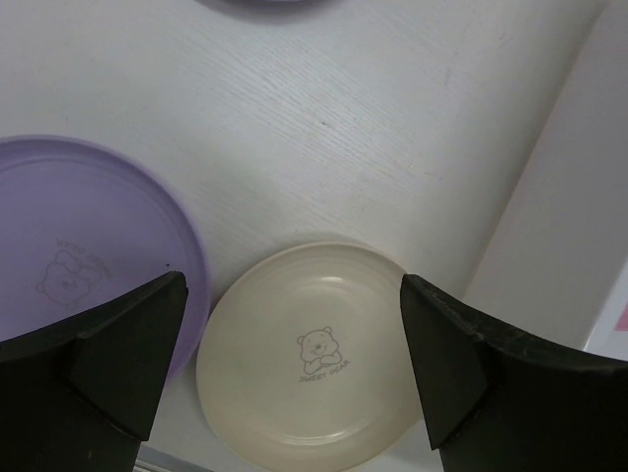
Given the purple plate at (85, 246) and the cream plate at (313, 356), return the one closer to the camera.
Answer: the purple plate
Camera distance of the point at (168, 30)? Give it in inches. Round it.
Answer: 10 in
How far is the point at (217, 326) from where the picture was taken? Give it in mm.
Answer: 301 mm
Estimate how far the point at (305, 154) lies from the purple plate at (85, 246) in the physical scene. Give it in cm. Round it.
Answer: 17 cm
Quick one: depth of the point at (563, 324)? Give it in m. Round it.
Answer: 0.24 m
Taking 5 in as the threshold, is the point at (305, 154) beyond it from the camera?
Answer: yes
